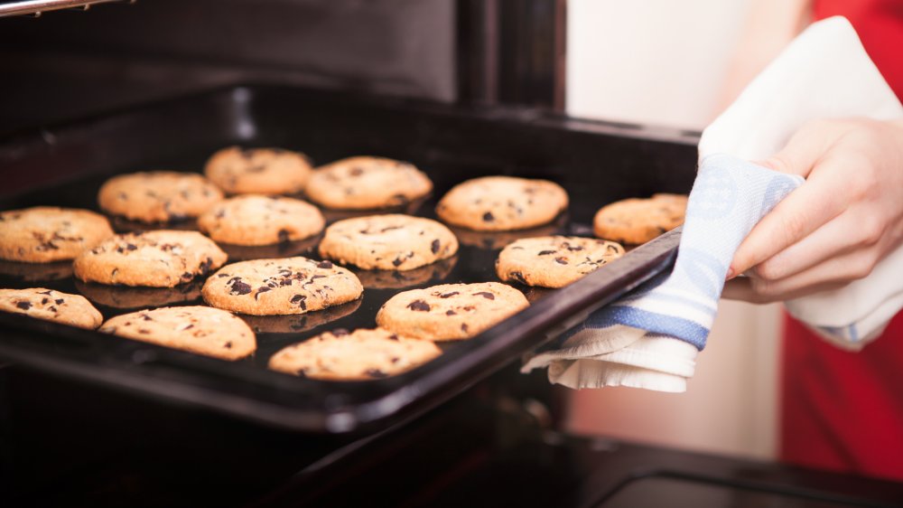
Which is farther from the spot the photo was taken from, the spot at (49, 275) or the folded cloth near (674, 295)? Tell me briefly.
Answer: The spot at (49, 275).
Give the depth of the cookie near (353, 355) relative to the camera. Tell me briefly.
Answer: 653 millimetres.
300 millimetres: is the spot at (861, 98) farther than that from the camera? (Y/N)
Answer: Y
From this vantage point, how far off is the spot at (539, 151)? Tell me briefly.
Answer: Maybe 952 millimetres.
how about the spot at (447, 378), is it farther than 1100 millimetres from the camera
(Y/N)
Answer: N
